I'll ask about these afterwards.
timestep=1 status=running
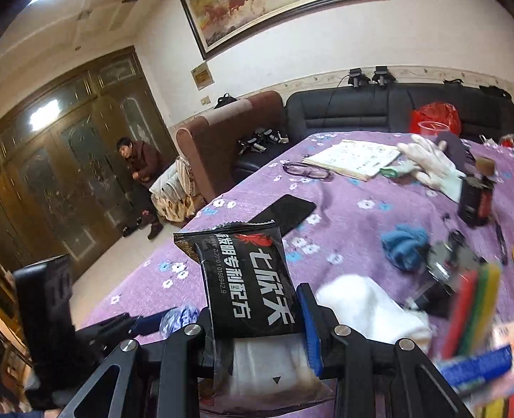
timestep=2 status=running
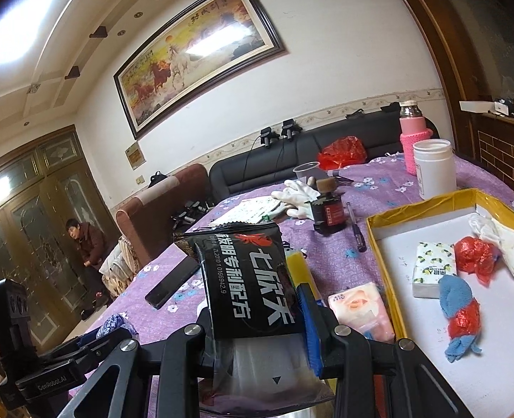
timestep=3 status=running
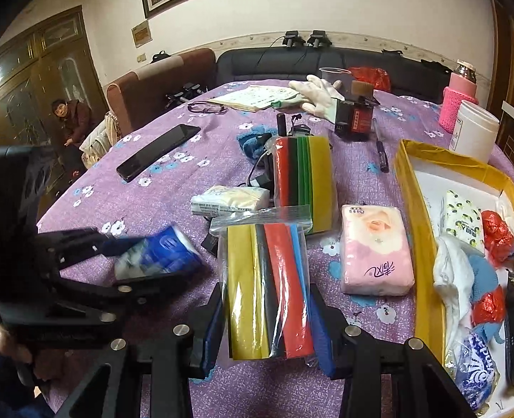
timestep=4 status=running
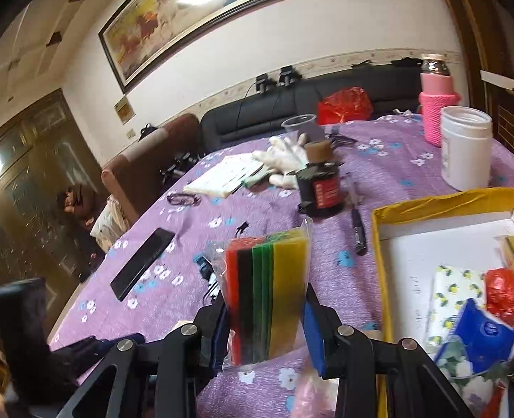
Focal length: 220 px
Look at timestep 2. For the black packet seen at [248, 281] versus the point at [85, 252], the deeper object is the point at [85, 252].
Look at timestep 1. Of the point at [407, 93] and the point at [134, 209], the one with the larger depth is the point at [134, 209].
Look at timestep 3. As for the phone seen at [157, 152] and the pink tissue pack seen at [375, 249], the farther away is the phone.
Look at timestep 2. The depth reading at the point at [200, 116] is 1.9 meters.
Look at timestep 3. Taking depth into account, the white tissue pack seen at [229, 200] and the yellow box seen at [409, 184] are 0.2 meters apart.
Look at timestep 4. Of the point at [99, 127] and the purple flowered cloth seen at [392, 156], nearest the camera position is the purple flowered cloth seen at [392, 156].
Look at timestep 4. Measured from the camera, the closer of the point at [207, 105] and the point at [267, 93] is the point at [267, 93].
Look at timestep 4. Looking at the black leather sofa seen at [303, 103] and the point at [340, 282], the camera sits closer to the point at [340, 282].
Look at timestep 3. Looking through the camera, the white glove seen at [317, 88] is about 0.4 meters away.
